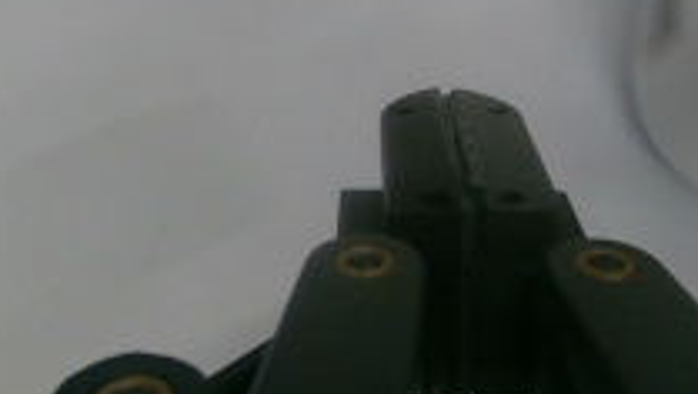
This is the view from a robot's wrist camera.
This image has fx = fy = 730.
Input: Between pixel <85, 282> and pixel <365, 232>, what's closest to the camera?
Output: pixel <365, 232>
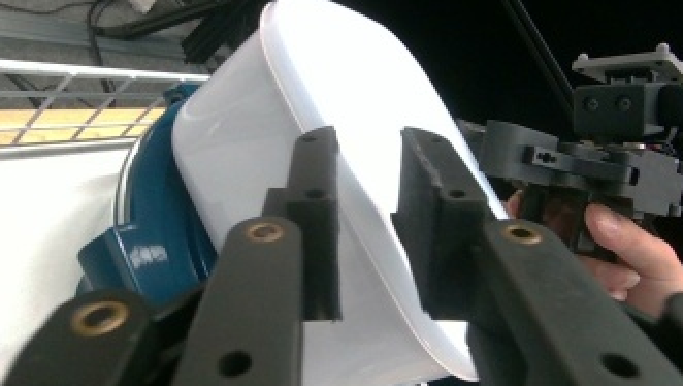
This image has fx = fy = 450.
Input: Between pixel <242, 252> and pixel <516, 54>, what's closest to the camera?
Output: pixel <242, 252>
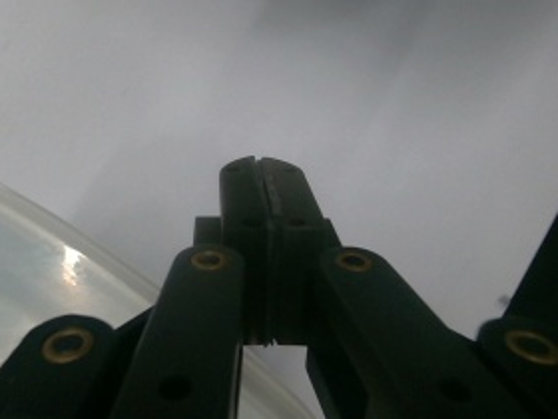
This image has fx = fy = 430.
Input: Between pixel <369, 198> and pixel <230, 288>, what's closest to the camera?
Output: pixel <230, 288>
